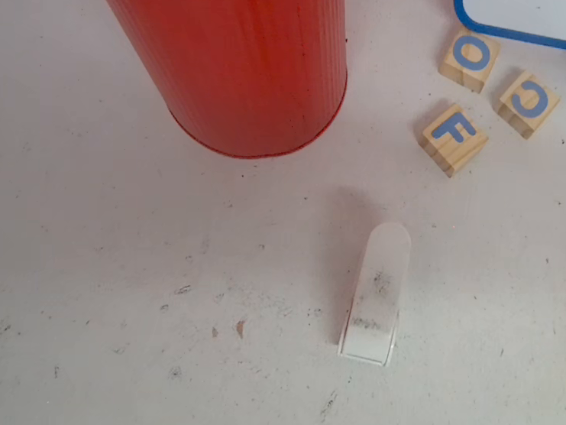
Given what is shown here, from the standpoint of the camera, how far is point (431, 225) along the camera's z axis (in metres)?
0.29

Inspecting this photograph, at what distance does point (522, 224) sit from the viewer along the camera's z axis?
282mm

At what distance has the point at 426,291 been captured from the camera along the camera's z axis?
278 mm

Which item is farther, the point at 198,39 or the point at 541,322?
the point at 541,322

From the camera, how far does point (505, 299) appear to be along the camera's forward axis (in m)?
0.27

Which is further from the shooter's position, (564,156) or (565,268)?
(564,156)

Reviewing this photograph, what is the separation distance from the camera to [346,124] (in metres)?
0.31

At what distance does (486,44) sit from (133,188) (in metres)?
0.22

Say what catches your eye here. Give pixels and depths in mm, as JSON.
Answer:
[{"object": "white cap", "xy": [373, 296], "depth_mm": 244}]

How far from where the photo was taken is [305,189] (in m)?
0.30

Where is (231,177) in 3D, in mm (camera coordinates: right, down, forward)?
(-24, -18, 308)

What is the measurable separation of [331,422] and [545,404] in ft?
0.38

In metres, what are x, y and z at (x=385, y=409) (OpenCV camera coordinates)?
(0.054, 0.096, 0.264)

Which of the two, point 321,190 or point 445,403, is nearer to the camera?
point 445,403

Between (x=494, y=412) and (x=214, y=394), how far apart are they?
14.4cm

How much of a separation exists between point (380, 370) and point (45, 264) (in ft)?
0.58

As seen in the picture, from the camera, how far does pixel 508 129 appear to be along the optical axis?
300 millimetres

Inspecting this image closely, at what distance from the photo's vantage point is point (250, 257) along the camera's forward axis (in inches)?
11.56
